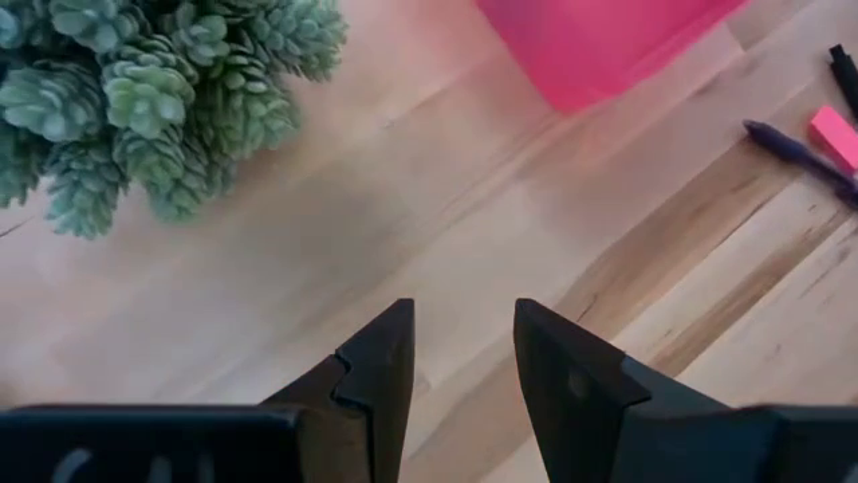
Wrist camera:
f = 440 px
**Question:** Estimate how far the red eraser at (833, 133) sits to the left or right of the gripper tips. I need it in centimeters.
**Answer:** 26.0 centimeters to the right

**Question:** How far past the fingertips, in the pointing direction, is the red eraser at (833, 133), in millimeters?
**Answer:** 203 millimeters

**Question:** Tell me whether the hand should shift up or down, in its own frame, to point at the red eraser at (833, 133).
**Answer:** up

